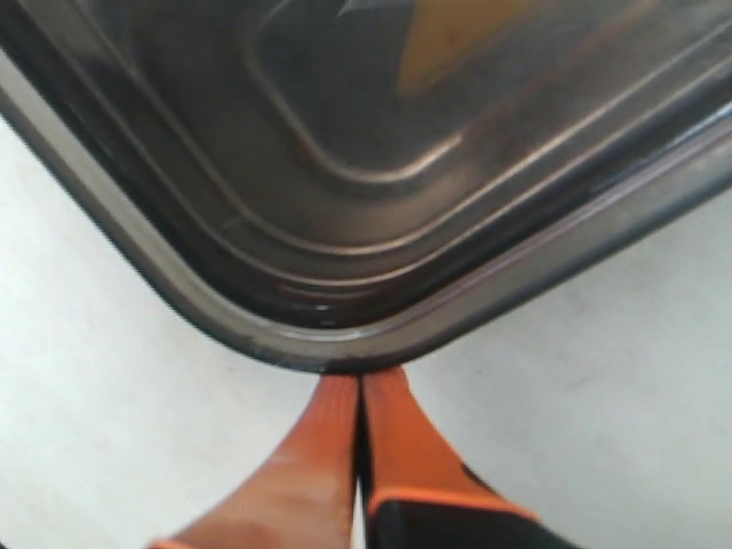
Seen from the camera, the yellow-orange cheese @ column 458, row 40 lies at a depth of 15.9 centimetres.
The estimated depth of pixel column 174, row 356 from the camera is 19.9 centimetres.
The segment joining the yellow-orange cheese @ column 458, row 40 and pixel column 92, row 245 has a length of 13.7 centimetres.
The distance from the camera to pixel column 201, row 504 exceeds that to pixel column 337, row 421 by 12.2 centimetres.
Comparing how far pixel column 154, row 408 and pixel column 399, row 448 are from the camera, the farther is pixel column 154, row 408.
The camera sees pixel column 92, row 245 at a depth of 19.5 centimetres.
